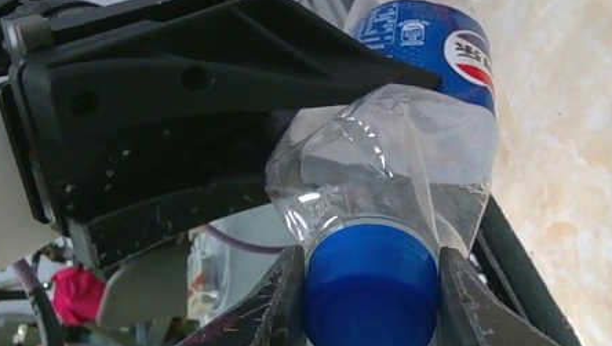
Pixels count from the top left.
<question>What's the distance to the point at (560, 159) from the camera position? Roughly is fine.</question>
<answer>35 cm</answer>
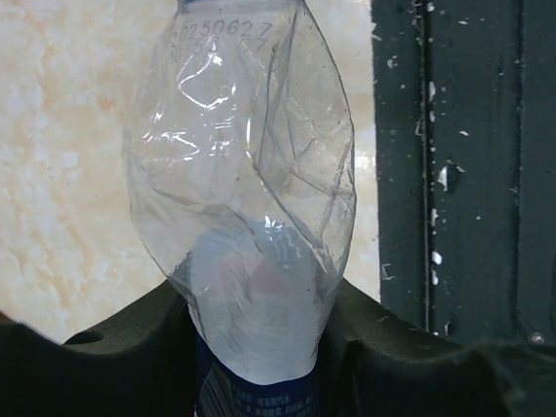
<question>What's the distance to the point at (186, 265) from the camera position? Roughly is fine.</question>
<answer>8 cm</answer>
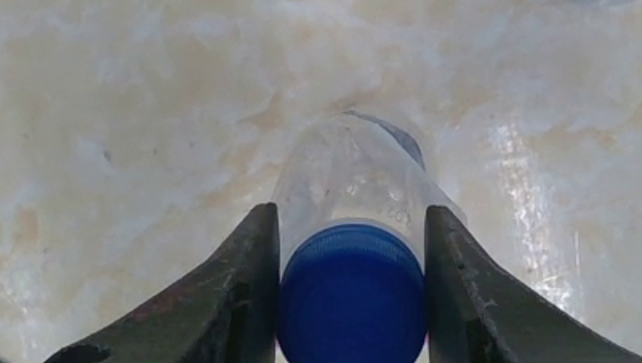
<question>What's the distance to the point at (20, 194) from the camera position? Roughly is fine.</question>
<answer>38 cm</answer>
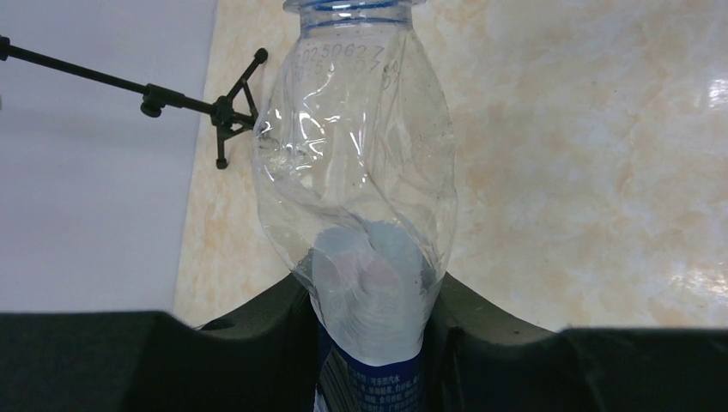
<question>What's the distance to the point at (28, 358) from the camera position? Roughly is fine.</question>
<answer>3 cm</answer>
